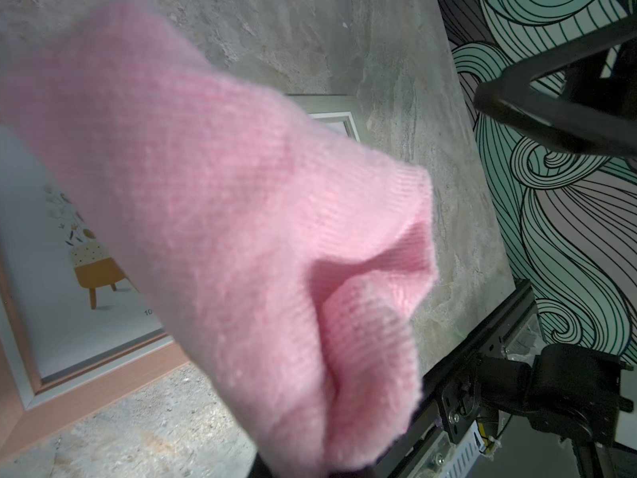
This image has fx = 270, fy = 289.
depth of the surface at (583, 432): 11.2 inches
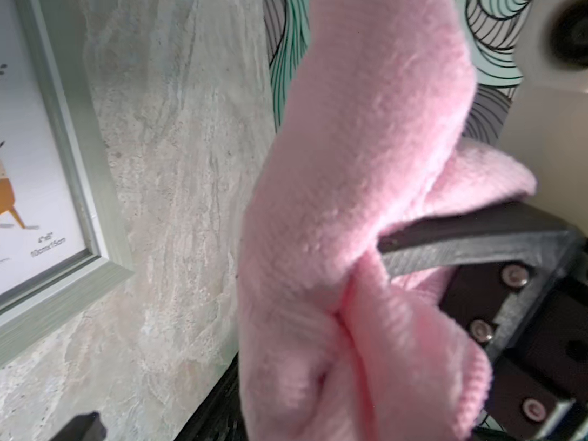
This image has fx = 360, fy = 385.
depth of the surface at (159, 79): 12.0 inches
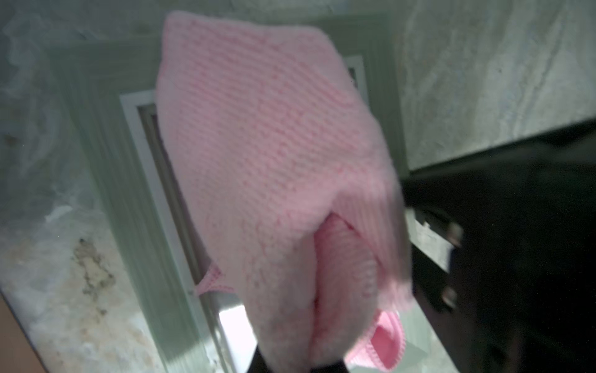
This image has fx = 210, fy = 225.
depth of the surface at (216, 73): 2.7 inches
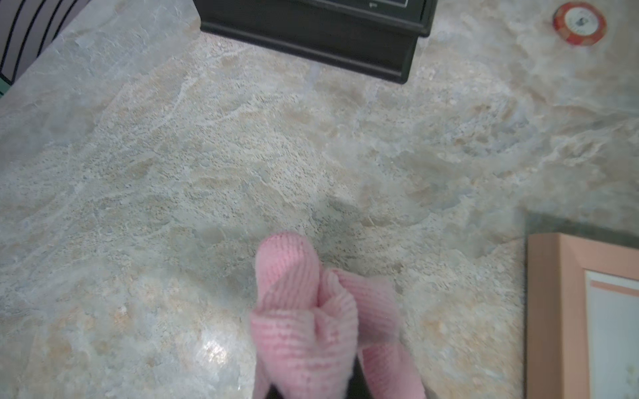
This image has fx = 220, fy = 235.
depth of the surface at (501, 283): 5.8 inches
